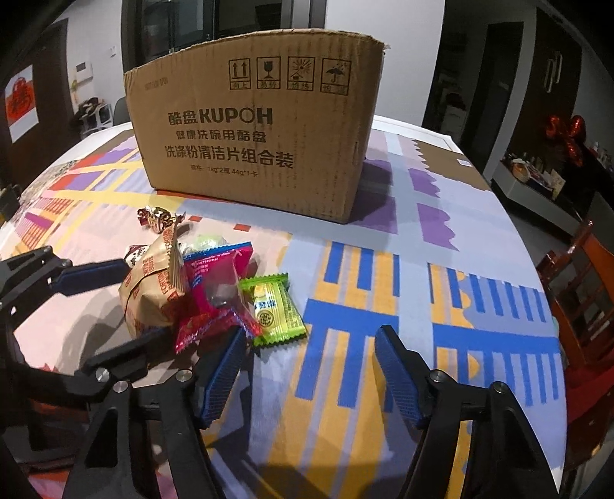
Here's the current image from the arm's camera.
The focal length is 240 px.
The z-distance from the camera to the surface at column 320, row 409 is 11 cm.
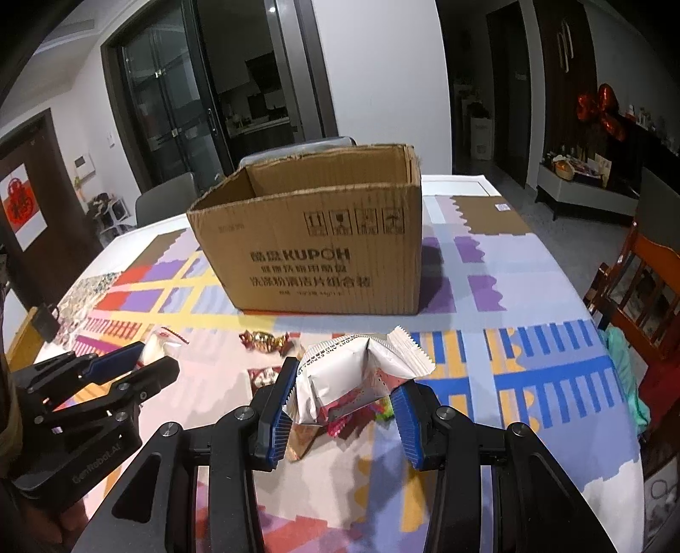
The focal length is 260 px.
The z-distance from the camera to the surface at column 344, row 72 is 93 cm.
